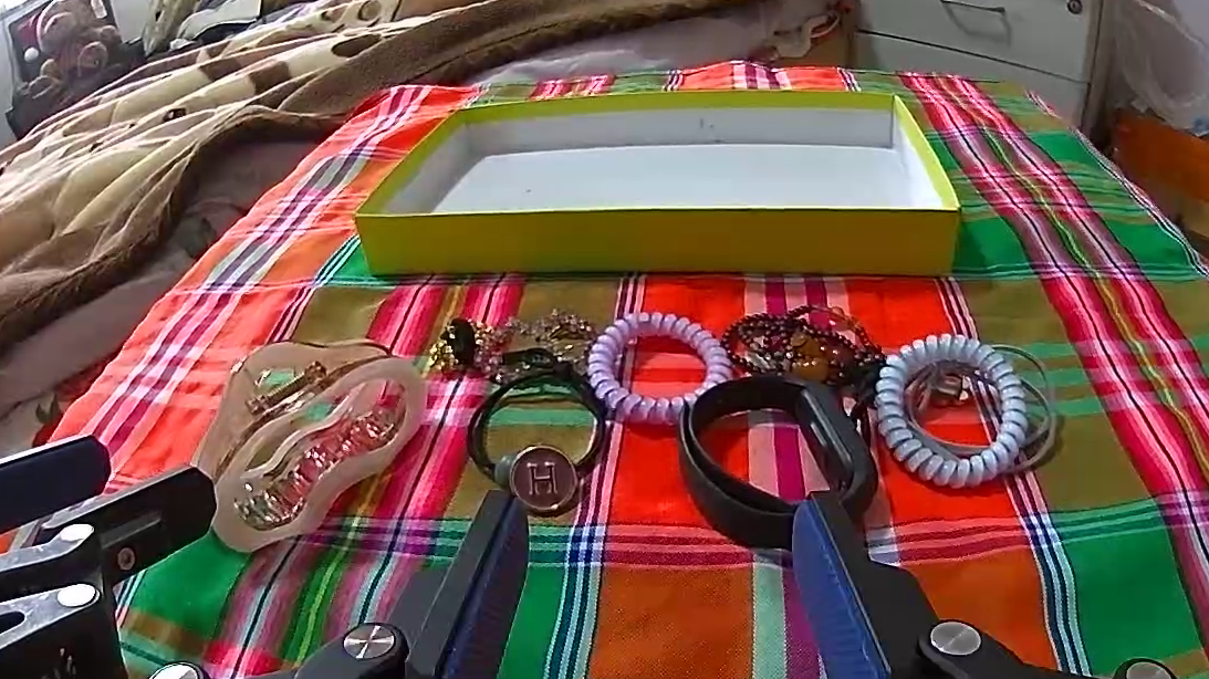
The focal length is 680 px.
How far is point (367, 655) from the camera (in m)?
0.073
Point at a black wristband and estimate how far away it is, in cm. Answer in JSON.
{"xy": [756, 516], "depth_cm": 17.9}
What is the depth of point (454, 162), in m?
0.405
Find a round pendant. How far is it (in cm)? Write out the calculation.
Pixel: (540, 477)
Endpoints: (517, 453), (571, 507)
Apparent size = sqrt((571 - 517)**2 + (507 - 453)**2) = 76 px
True size ~ 2.3 cm
Depth = focal length * true size / apparent size = 680 * 2.3 / 76 = 20.6 cm
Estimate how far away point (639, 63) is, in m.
0.753
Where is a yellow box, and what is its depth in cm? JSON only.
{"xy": [799, 183], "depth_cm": 35.6}
